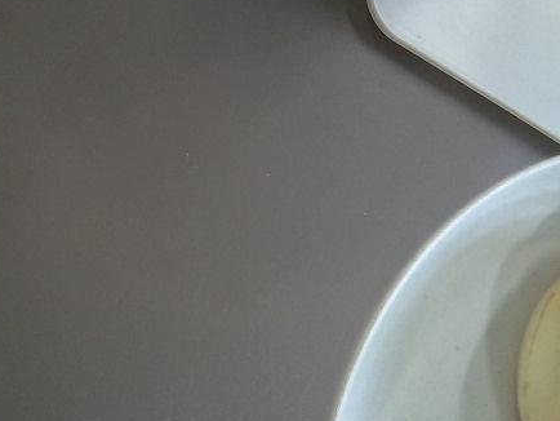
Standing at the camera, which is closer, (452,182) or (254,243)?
(254,243)

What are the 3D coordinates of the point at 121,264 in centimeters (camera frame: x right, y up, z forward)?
(-8.7, -2.9, 32.9)

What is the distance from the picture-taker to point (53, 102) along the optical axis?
12.40 inches

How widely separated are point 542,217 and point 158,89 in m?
0.220

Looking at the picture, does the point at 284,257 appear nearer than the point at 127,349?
No

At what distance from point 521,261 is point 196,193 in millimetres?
198

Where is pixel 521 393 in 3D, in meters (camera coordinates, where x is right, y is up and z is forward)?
(0.074, -0.056, 0.184)

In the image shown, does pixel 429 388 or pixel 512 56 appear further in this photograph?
pixel 512 56

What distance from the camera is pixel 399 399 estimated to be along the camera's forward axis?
6.82 inches

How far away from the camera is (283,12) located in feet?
1.160

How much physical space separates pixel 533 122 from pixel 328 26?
0.154 meters

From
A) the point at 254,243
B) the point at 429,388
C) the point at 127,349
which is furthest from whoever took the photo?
the point at 254,243

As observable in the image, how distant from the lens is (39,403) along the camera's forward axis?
0.318 meters

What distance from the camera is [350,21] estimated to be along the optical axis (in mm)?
368

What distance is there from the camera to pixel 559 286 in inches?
7.37

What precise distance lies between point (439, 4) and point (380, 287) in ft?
0.604

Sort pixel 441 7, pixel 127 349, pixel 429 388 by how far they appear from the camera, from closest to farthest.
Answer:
1. pixel 429 388
2. pixel 127 349
3. pixel 441 7

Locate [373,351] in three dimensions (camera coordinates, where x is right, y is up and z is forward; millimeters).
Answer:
(26, -40, 170)

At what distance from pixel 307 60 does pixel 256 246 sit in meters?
0.115

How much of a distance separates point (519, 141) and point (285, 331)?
205 millimetres

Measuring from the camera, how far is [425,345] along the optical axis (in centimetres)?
17.6

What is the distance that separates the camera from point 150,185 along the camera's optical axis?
0.333 meters

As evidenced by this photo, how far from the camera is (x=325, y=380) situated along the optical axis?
1.216 ft
